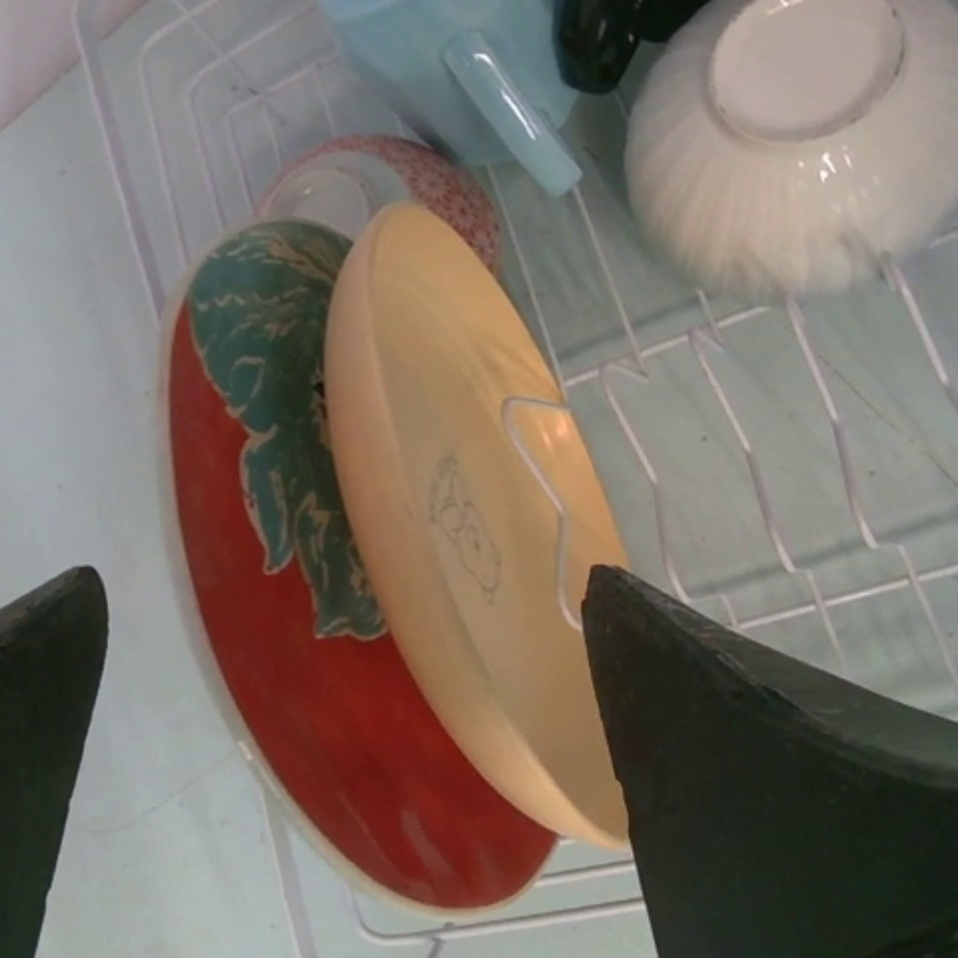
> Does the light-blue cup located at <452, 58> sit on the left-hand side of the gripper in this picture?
no
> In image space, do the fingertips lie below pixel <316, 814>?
no
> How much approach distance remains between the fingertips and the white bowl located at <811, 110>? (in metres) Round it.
~0.17 metres
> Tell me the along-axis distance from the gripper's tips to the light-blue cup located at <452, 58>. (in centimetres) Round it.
~21 centimetres
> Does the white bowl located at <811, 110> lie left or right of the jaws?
right
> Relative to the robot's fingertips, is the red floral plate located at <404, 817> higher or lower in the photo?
lower
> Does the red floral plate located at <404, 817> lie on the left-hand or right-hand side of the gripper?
right
